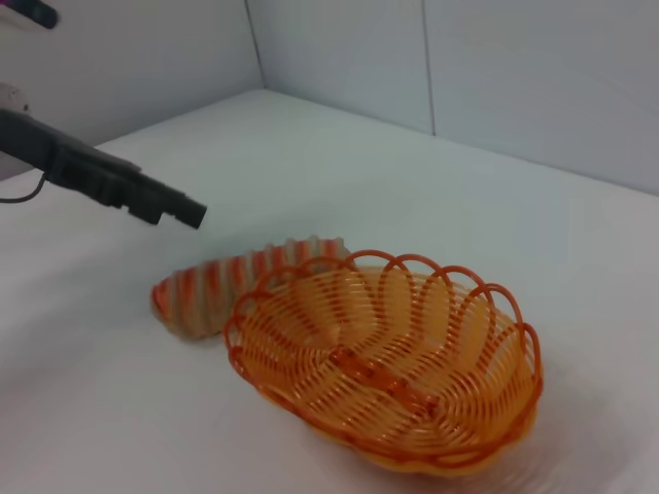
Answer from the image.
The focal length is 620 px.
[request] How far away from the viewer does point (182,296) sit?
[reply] 0.432 m
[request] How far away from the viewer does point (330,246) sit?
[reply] 0.449 m
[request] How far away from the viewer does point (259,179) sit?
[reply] 0.673 m
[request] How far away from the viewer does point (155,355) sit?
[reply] 0.435 m
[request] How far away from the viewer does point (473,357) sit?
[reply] 0.351 m
